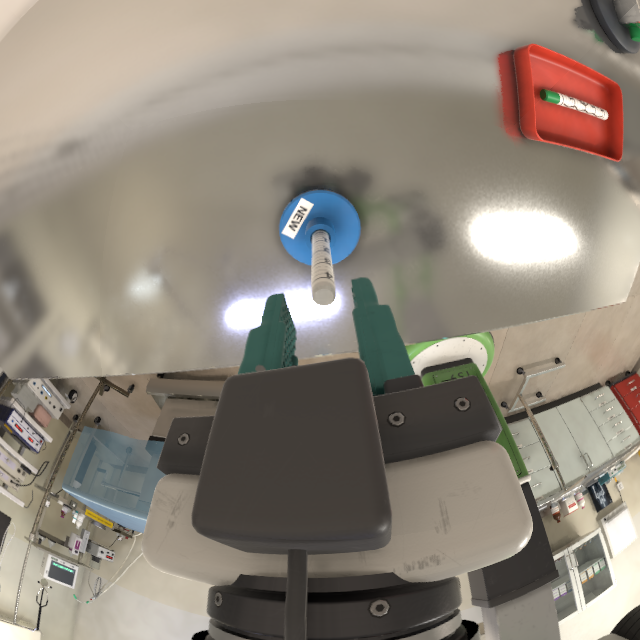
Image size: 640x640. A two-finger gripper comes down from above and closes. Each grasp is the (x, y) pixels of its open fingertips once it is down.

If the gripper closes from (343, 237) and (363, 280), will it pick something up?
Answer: No

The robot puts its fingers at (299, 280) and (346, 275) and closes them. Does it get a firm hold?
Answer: Yes

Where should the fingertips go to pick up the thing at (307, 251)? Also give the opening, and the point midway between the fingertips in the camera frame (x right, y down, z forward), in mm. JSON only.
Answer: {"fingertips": [[295, 272], [349, 269]], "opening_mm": 36, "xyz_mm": [2, -33, 185]}

